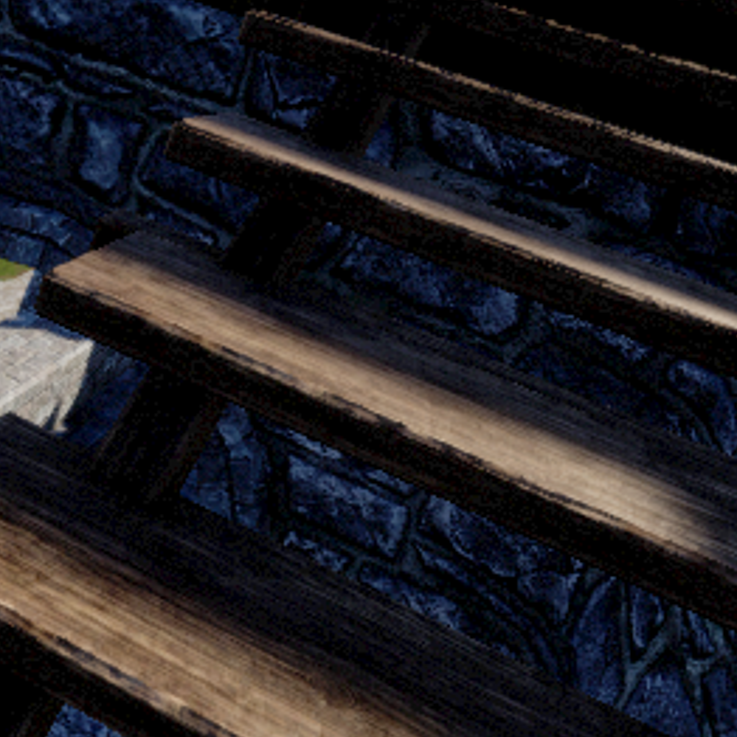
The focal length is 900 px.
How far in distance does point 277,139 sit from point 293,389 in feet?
1.98

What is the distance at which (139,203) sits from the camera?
4296 millimetres

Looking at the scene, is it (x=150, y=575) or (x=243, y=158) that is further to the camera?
(x=243, y=158)

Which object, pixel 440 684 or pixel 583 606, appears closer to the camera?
pixel 440 684

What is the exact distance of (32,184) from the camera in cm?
433

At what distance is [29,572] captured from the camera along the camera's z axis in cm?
90

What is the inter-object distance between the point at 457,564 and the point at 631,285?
345cm

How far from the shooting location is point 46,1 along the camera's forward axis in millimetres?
4028

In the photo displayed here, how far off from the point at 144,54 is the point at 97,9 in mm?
329

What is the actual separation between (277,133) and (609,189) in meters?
2.75

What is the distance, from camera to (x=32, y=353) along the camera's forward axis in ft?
30.5

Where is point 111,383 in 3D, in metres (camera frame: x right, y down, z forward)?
(-3.46, 0.19, 11.68)

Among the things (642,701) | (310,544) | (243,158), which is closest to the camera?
(243,158)

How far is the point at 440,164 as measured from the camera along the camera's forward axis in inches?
161

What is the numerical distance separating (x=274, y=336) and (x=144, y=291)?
18 cm

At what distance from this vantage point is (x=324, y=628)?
3.43 ft

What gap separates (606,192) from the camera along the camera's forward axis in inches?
160

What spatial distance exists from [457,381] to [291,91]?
10.1 feet

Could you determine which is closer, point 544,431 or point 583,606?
point 544,431

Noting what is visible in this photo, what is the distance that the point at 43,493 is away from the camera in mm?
1028

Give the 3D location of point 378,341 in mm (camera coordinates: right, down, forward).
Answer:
(2, -45, 1331)

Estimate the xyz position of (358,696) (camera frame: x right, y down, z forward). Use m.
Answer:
(-0.02, 0.32, 0.97)

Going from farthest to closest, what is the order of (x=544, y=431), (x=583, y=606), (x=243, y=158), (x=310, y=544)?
(x=310, y=544) > (x=583, y=606) > (x=243, y=158) > (x=544, y=431)
